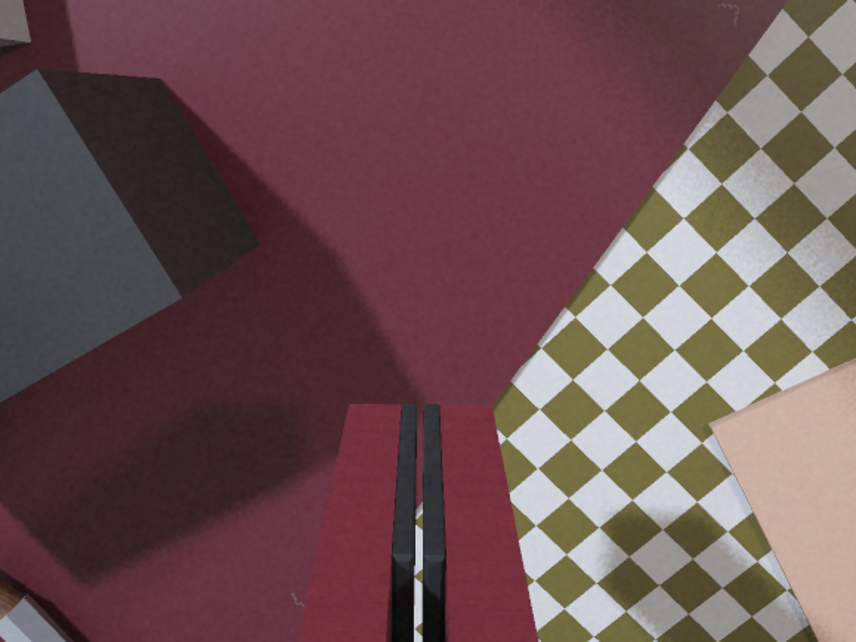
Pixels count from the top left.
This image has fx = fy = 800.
which way to nudge the arm for the point at (599, 286), left or right

Right

Which way and how far, horizontally and vertically, to line the fingers up with the block at (61, 231)?

Left by 56 mm / up by 30 mm

In the approach direction, what's the distance between the fingertips and the block at (61, 231)?

16 mm

what sideways move puts the gripper in line with the point at (89, 305)?

Left by 52 mm

How far must I push the gripper forward so the fingertips line up with the point at (89, 305)?

15 mm

